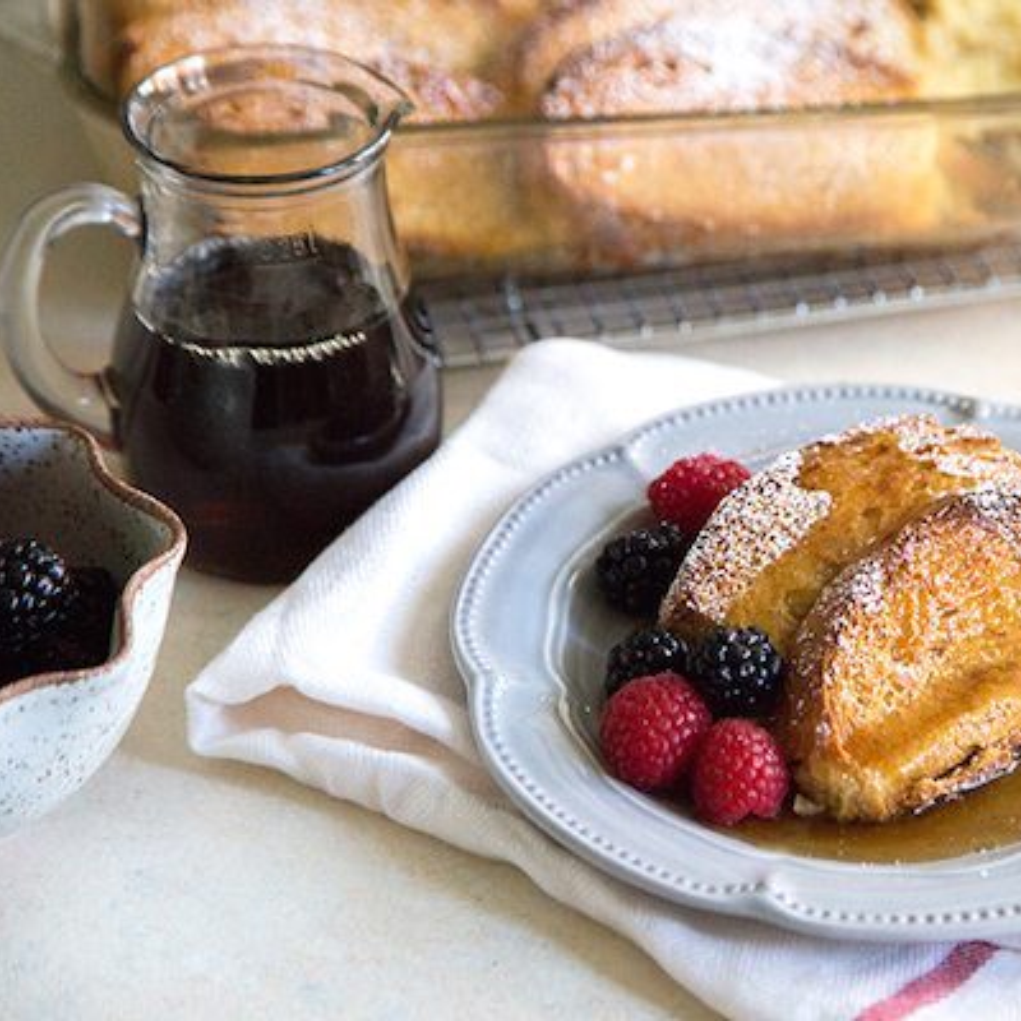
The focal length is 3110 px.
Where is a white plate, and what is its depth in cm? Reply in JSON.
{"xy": [943, 899], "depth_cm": 71.7}
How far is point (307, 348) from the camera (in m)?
0.818
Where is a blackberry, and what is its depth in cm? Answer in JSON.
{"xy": [736, 672], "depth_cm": 75.7}
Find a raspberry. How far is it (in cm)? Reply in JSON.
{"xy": [654, 731], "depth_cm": 74.5}
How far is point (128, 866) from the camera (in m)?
0.761
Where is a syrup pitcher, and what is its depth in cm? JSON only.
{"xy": [246, 307], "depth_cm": 82.3}
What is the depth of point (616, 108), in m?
0.929
